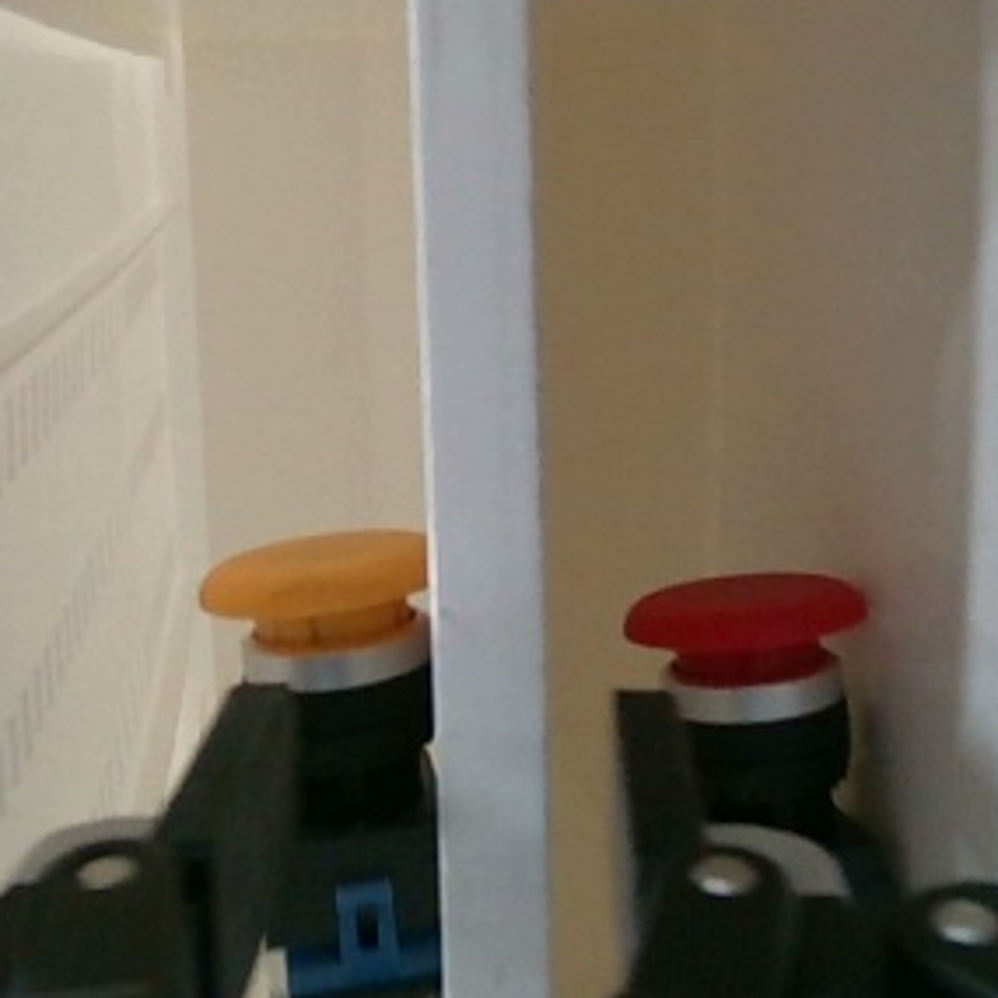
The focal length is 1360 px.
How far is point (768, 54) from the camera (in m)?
0.225
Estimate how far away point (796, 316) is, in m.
0.226
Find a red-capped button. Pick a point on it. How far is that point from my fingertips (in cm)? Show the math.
Where the fingertips would meet: at (444, 811), depth ≈ 16.4 cm
Red-capped button: at (740, 632), depth ≈ 20.8 cm
Forward = object depth - fingertip depth = 20.8 - 16.4 = 4.4 cm
Right of the fingertips ≈ 4.3 cm
Down from the fingertips ≈ -1.1 cm
Total distance = √(forward² + right² + down²) = √(4.4² + 4.3² + (-1.1)²) = 6.2 cm
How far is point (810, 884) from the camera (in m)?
0.179
